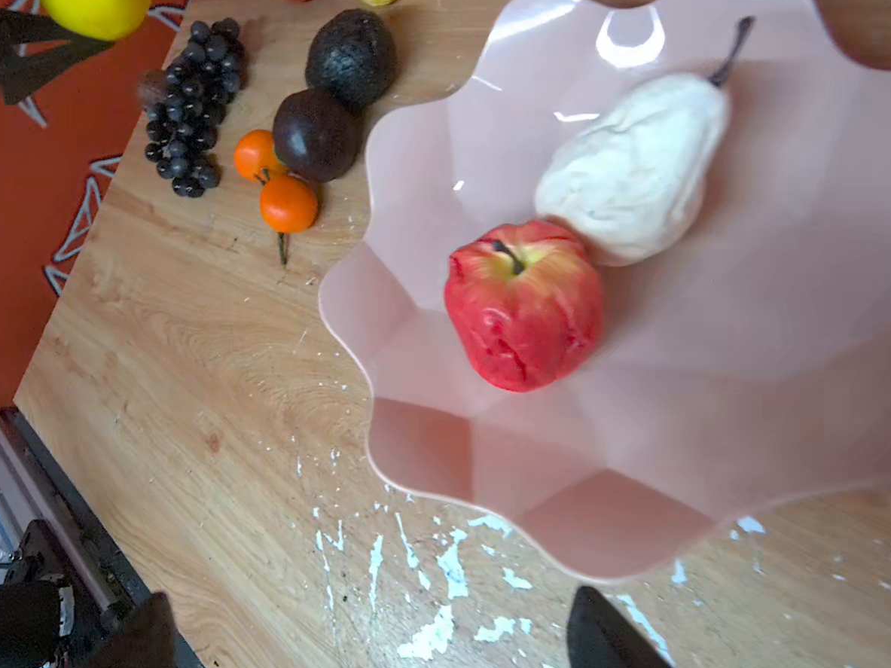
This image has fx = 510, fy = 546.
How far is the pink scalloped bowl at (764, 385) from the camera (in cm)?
21.1
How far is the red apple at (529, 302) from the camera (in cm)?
21.1
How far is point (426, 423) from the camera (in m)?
0.253
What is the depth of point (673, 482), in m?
0.195
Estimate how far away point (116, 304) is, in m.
0.529
